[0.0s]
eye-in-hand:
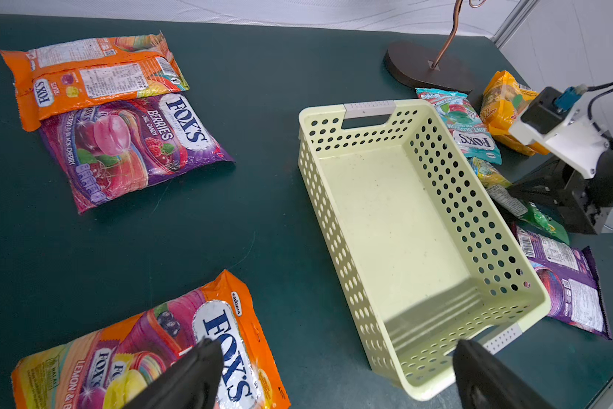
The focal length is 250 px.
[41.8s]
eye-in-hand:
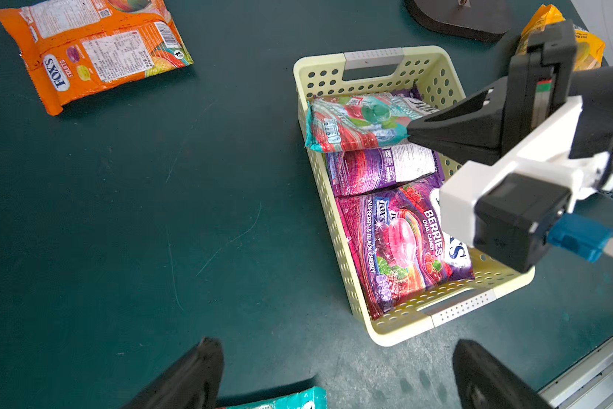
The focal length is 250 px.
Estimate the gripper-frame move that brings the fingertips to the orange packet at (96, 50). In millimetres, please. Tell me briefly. Head 275 mm to the left, 117 mm up and 268 mm forward.
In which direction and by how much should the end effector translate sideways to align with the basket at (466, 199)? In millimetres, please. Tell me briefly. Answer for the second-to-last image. 182 mm to the right, approximately.
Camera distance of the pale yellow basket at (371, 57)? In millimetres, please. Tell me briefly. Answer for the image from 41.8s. Around 296 mm.
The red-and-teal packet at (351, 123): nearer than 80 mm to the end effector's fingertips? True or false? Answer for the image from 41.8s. false
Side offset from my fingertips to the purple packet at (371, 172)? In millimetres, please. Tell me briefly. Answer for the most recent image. 39 mm to the right, more or less.
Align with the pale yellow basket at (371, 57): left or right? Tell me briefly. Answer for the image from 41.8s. right
